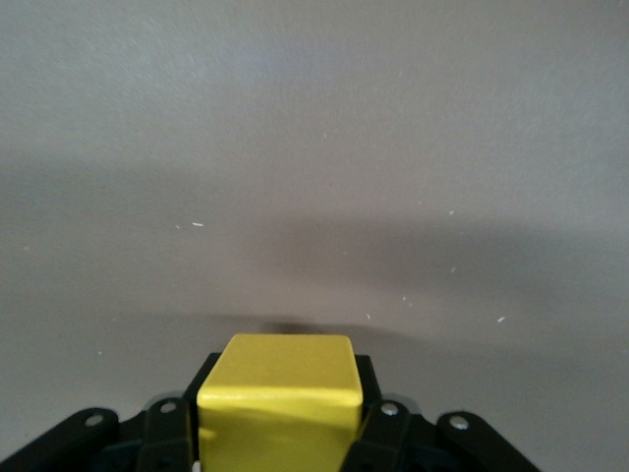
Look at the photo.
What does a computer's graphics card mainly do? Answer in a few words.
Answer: Renders images for display
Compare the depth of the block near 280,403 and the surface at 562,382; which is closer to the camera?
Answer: the block near 280,403
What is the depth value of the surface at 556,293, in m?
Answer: 0.179 m
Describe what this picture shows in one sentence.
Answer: A black gripper holds a smooth, coloured block at the bottom edge of the view, in front of a mostly bare surface with soft shadows.
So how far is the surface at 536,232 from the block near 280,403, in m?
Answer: 0.136 m
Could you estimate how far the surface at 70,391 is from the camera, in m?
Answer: 0.196 m
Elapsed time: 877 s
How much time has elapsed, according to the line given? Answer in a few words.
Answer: 877 seconds
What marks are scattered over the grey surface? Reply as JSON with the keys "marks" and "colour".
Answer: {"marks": "small specks", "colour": "white"}
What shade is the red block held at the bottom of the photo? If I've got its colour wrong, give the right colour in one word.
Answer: Yellow
